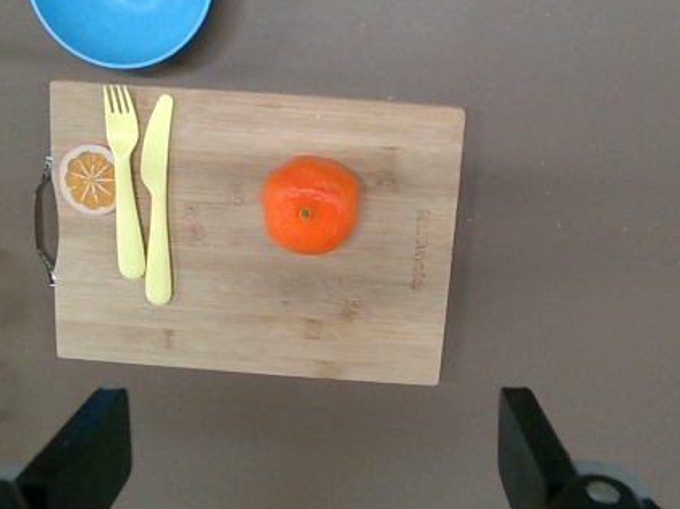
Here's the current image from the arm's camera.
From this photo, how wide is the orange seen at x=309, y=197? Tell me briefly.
The orange seen at x=309, y=197: about 67 mm.
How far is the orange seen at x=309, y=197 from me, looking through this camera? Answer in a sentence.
It's about 444 mm away.
